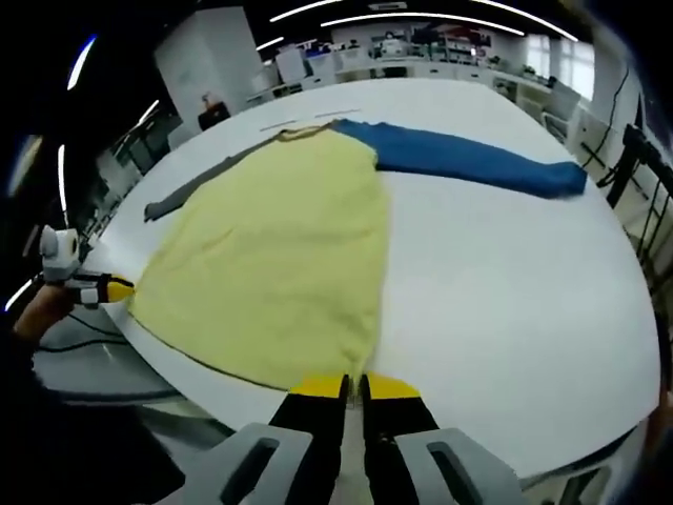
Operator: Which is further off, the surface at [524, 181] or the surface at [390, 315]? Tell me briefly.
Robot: The more distant is the surface at [524, 181].
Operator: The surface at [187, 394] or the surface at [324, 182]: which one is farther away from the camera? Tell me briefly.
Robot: The surface at [324, 182] is the more distant one.
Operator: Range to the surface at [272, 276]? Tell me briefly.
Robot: Around 0.175 meters.
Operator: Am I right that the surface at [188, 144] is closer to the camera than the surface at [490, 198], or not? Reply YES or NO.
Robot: NO.
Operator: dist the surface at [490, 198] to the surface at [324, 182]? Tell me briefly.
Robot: They're about 0.177 meters apart.
